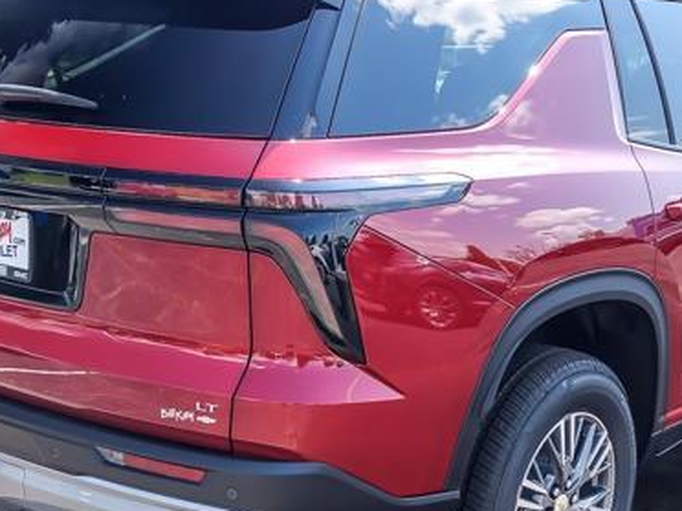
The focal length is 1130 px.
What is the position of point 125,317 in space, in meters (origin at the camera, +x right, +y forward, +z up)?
(-0.49, 2.58, -0.14)

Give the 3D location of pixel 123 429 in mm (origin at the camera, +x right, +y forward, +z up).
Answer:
(-495, 2596, -398)

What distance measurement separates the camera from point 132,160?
250cm

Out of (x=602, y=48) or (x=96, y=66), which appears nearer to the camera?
(x=96, y=66)

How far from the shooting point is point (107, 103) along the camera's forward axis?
2644mm

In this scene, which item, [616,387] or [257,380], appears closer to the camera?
[257,380]

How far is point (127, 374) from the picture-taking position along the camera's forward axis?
2.56m

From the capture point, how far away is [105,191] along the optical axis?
2513 mm

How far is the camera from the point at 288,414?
2421 mm

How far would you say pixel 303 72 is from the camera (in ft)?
8.16

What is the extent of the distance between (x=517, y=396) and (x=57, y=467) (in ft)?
3.75

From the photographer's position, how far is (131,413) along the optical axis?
2566 millimetres

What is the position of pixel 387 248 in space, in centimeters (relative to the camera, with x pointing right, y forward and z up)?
(10, 247, 2)

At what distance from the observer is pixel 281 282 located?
2.41 metres

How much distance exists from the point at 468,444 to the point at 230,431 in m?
0.61

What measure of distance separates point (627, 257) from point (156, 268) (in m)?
1.33

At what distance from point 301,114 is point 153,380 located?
674mm

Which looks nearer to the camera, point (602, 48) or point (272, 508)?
point (272, 508)

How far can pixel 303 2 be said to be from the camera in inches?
101

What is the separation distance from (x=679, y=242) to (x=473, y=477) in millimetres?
1020

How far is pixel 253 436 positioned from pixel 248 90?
0.76 meters
